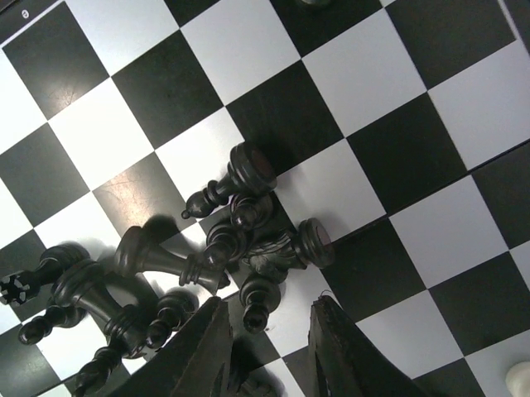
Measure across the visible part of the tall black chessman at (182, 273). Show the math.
True size ≈ 3.8 cm
Opposite edges: (118, 246), (218, 288)
Apparent size = √((218 − 118)² + (288 − 246)²) = 108 px
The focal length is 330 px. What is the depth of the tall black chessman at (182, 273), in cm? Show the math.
Distance = focal length × true size ÷ apparent size = 330 × 3.8 ÷ 108 = 11.6 cm
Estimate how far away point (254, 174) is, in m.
0.103
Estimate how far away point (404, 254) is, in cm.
12.0
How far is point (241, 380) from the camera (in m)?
0.123
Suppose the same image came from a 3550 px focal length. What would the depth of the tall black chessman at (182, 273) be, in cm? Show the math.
Distance = focal length × true size ÷ apparent size = 3550 × 3.8 ÷ 108 = 124.9 cm
